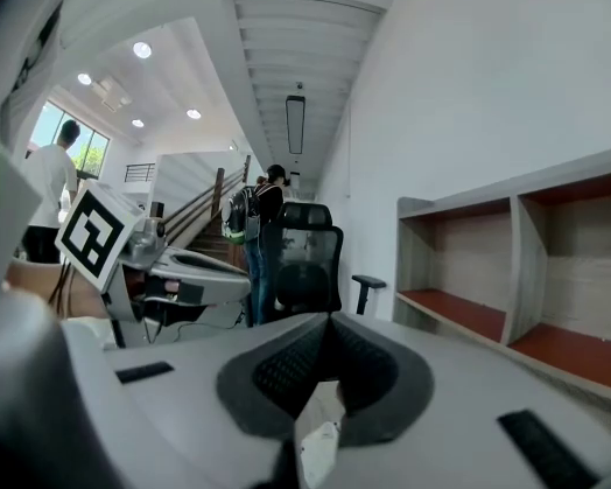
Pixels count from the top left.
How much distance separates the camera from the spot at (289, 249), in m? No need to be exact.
The depth is 1.12 m.

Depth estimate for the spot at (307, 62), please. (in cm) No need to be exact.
The depth is 120 cm.

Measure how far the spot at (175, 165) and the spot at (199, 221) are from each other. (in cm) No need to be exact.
roughly 137 cm

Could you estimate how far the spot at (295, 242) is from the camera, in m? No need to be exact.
It's roughly 1.13 m from the lens.

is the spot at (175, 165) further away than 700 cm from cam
no

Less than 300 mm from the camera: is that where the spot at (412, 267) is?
no

